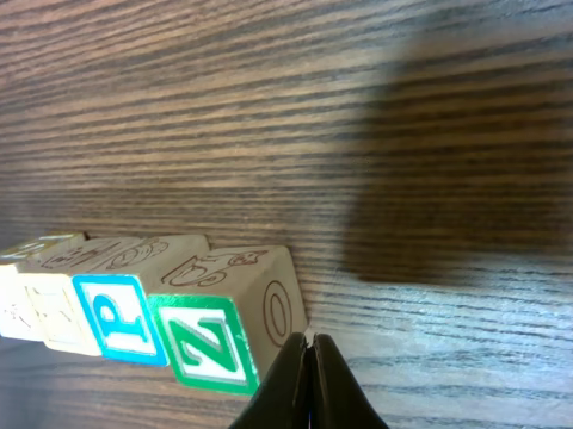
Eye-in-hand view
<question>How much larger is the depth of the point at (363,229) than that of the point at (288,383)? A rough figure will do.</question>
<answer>From the viewpoint, the point at (363,229) is farther than the point at (288,383) by approximately 0.04 m.</answer>
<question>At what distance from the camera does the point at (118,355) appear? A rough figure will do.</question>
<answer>The distance from the camera to the point at (118,355) is 0.12 m.</answer>
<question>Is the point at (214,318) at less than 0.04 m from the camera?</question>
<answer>nope</answer>
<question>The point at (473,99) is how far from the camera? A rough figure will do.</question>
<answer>The picture puts the point at (473,99) at a depth of 0.08 m.</answer>
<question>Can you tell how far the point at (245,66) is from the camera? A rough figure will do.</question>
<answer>The distance from the camera to the point at (245,66) is 0.10 m.</answer>
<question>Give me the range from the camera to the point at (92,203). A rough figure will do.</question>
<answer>The distance from the camera to the point at (92,203) is 0.15 m.</answer>
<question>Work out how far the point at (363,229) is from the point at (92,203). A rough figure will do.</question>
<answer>The distance of the point at (363,229) from the point at (92,203) is about 0.11 m.</answer>
